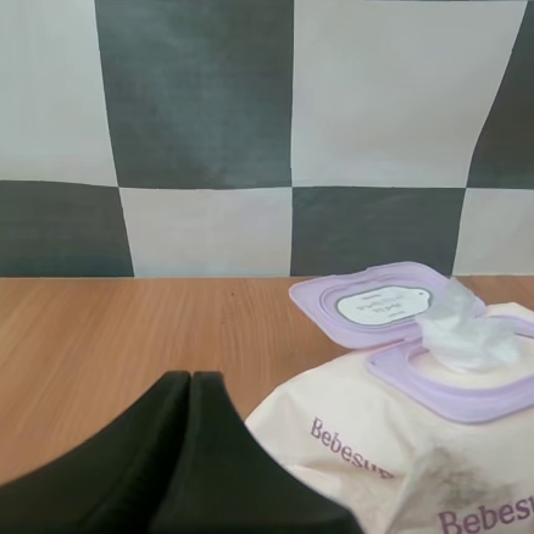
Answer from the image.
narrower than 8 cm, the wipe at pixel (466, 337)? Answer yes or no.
Yes

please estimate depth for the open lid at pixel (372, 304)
Looking through the camera, the open lid at pixel (372, 304) is about 28.2 cm away.

